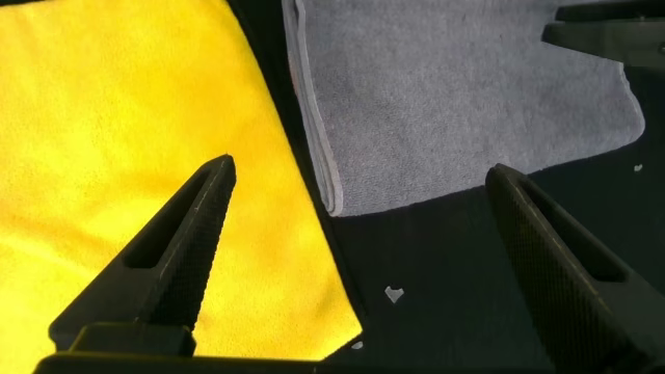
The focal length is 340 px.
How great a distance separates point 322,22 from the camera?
23.8cm

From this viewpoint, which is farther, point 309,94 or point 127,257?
point 309,94

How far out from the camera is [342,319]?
235 millimetres

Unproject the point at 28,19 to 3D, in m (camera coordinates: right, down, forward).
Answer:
(-0.168, -0.094, 0.188)

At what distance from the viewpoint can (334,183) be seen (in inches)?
8.88

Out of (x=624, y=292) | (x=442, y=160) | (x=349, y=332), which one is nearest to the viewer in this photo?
(x=624, y=292)

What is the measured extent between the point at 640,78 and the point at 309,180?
0.391m

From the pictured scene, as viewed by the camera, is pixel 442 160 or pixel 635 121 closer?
pixel 442 160

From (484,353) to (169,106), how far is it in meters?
0.307

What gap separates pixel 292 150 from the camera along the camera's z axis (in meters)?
0.235

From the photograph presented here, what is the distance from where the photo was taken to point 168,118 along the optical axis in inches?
8.19

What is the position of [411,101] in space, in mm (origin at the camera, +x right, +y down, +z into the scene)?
(66, -65, 259)

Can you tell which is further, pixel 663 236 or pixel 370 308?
pixel 663 236

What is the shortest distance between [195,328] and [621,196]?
1.361ft

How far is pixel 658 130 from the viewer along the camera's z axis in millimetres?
365

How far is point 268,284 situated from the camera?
223 millimetres

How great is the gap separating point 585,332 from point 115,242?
218mm

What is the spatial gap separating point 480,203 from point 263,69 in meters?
0.209

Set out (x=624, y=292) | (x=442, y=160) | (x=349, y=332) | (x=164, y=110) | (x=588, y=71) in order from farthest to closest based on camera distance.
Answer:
(x=588, y=71)
(x=442, y=160)
(x=349, y=332)
(x=164, y=110)
(x=624, y=292)

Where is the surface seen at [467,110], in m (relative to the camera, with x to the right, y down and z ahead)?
(0.116, -0.062, 0.276)

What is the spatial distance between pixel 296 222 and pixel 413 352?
140 millimetres

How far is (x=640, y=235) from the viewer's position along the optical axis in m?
0.345

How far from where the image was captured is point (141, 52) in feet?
0.670
